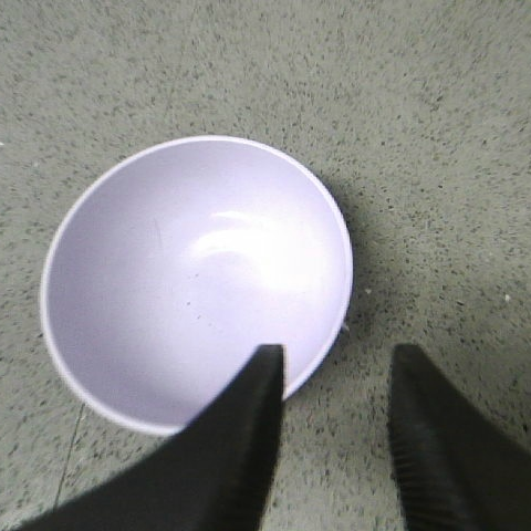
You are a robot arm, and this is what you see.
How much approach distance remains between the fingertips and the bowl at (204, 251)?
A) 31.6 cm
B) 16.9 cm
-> B
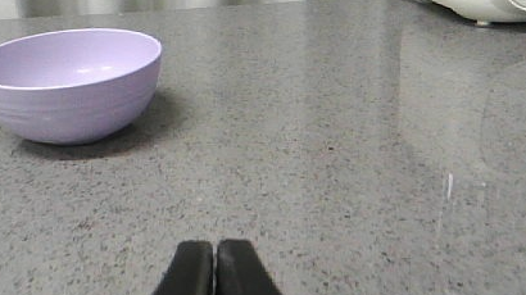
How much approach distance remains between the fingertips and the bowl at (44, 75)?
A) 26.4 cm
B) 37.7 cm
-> B
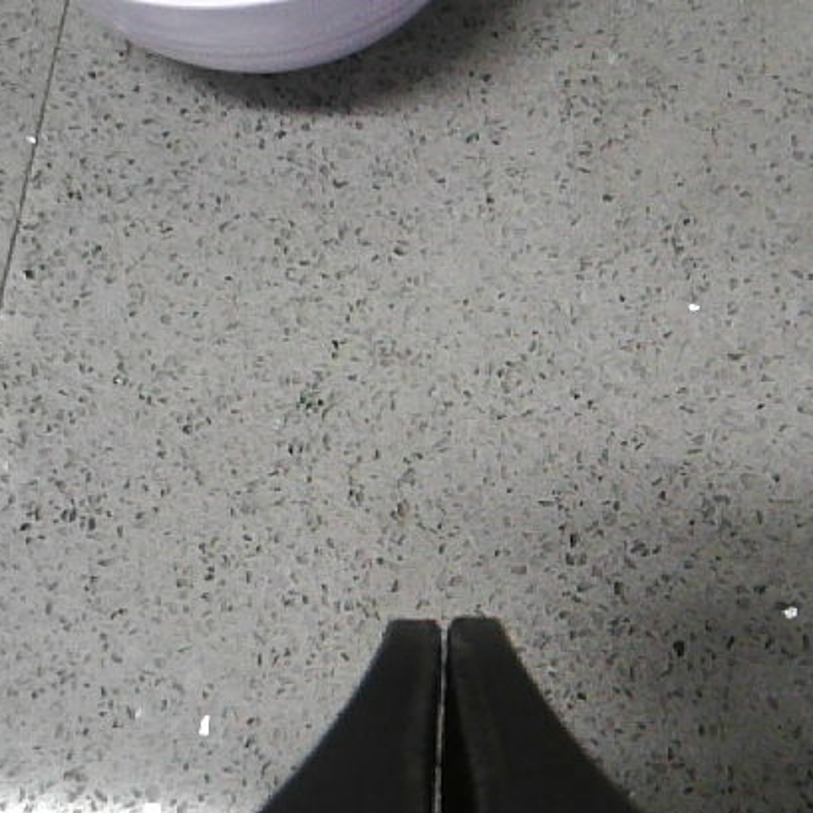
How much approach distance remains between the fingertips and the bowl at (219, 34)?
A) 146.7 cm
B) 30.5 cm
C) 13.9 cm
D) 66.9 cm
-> C
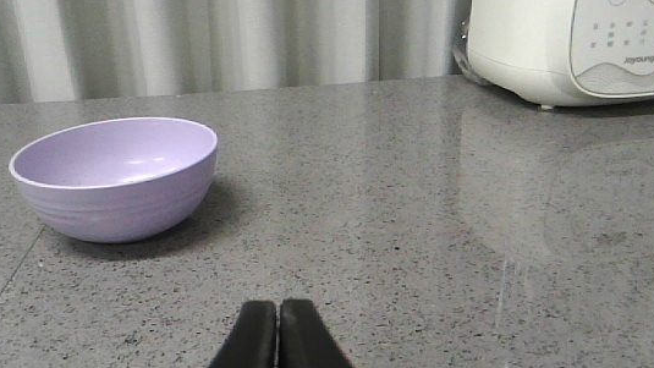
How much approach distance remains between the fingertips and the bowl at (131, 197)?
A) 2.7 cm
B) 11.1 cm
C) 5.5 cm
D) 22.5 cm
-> D
